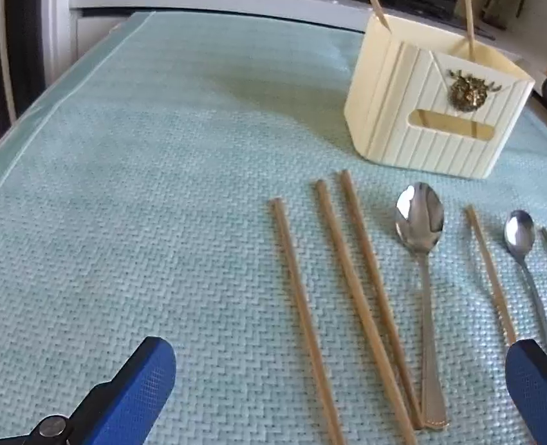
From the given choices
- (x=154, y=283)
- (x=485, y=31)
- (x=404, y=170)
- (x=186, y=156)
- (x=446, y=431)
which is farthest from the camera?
(x=485, y=31)

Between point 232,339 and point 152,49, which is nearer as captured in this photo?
point 232,339

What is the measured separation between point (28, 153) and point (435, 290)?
369mm

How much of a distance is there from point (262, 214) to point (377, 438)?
0.180 meters

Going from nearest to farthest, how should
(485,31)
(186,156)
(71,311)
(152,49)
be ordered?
1. (71,311)
2. (186,156)
3. (152,49)
4. (485,31)

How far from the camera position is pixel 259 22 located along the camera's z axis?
2.273 feet

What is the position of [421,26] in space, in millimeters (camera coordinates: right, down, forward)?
(159, -224, 388)

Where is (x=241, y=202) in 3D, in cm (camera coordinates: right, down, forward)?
(-2.5, -1.5, 30.8)

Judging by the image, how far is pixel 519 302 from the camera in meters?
0.260

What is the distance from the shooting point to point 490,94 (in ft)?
1.034

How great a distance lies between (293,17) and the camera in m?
0.718

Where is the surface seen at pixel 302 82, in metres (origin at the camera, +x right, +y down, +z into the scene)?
(0.034, -0.184, 0.502)

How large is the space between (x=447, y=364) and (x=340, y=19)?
0.709 meters

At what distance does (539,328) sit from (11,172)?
1.492 ft

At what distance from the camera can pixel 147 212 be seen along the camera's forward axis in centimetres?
28.5

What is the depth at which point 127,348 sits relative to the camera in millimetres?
203

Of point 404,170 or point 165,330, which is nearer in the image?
point 165,330

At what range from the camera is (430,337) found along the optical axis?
22.8 centimetres

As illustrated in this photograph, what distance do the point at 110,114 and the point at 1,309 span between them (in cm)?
24.2

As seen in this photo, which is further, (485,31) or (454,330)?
(485,31)

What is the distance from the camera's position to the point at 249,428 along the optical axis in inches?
7.04

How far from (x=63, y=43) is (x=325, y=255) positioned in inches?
29.92

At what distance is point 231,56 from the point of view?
0.546 m
